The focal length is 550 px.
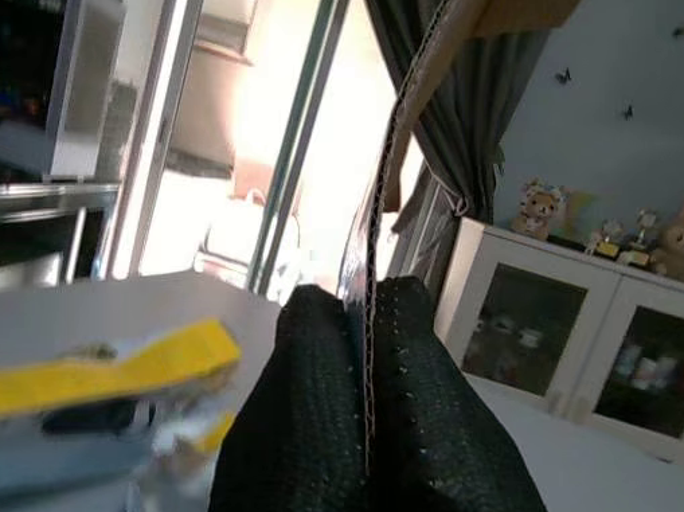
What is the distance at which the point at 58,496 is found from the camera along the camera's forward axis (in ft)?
0.884

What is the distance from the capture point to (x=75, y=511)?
264 millimetres

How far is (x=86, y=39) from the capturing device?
3.650 feet

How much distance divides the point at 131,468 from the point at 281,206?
1.418m

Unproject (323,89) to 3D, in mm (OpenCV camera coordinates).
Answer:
(-60, -506, 1648)

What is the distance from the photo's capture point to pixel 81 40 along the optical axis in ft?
3.610

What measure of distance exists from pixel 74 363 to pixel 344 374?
0.259 m

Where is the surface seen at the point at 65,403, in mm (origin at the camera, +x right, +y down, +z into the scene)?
(-135, 72, 253)

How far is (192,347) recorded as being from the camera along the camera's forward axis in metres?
0.330

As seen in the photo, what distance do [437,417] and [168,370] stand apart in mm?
274

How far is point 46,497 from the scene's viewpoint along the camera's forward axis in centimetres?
26.6

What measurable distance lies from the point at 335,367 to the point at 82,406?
0.264 m

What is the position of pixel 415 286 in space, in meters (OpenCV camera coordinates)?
(0.012, 0.005, 0.092)

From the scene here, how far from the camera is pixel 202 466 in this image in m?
0.288

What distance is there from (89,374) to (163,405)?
5.0 cm

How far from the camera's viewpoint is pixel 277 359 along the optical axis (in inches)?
2.77

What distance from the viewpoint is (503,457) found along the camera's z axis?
0.061 metres

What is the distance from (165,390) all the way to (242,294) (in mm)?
454
